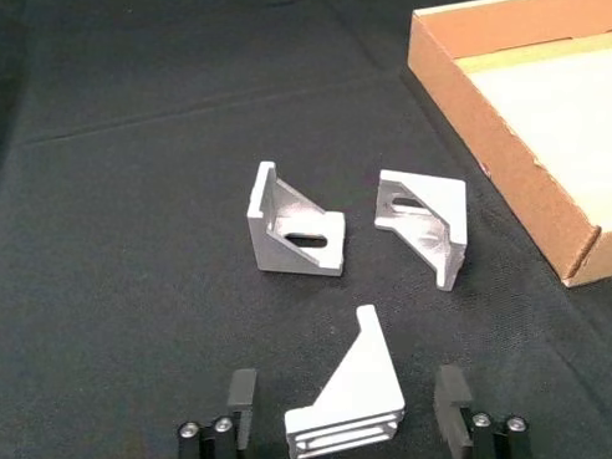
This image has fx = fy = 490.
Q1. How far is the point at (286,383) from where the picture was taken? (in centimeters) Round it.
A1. I'd say 20 cm.

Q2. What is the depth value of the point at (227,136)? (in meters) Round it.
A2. Depth: 0.30 m.

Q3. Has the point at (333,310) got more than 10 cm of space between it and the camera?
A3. Yes

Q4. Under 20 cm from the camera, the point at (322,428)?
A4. Yes

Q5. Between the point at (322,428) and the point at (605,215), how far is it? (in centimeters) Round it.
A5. Looks like 19 cm.

